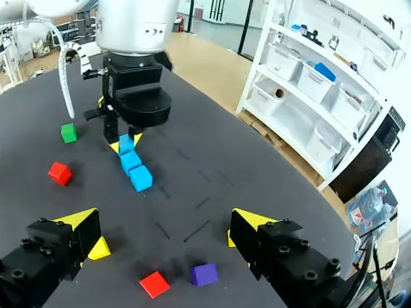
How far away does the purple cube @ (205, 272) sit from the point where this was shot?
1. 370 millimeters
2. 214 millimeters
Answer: 2
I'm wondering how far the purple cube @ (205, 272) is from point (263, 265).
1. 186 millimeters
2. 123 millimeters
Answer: 1
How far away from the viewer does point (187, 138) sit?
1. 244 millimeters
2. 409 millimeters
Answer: 2
